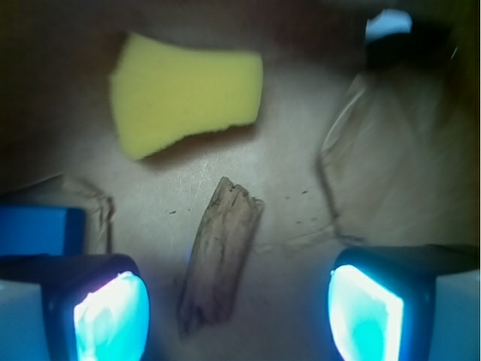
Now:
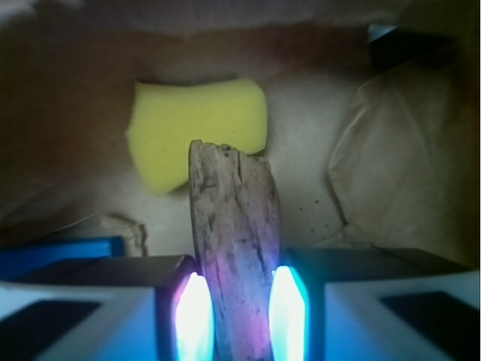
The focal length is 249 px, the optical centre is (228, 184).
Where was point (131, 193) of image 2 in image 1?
[104, 162]
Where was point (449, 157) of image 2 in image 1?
[439, 159]
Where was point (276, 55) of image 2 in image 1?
[276, 39]
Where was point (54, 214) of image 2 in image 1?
[13, 174]
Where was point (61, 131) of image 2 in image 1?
[40, 76]
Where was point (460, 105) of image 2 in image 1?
[451, 106]
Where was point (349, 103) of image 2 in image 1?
[344, 97]
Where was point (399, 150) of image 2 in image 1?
[390, 147]
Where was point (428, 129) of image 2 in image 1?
[419, 130]
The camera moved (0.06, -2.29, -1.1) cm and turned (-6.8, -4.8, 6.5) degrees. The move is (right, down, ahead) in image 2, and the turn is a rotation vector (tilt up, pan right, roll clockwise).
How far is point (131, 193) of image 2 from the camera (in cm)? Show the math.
Same point in image 1: (104, 162)
Lens distortion: small
Without the rotation = (104, 162) rotated by (6.8, 4.8, -6.5) degrees = (124, 146)
Parallax in y = 146 − 193 = -47 px
Pixels from centre = 146 − 184 = -38 px
Depth = (focal length × move down − pixels from centre × move ahead) / parallax = (249 × (-2.29) − (-38) × (-1.1)) / (-47) = (-570.21 − 41.8) / (-47) = -612.01 / (-47) = 13.0 cm
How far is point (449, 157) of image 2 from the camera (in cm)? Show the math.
Same point in image 1: (439, 159)
Lens distortion: too large to triangulate
Estimated depth ≈ 10.9 cm
